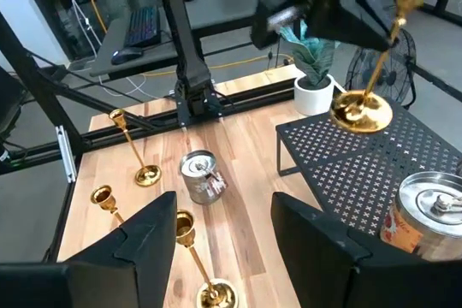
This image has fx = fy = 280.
If I poke the orange tag at pixel (399, 234) on its left side, will it slide toward the centre of the photo?
No.
In normalised coordinates running from -1 at the right edge to +1 at the left edge, is the orange tag at pixel (399, 234)'s horizontal coordinate negative or positive?
Negative.
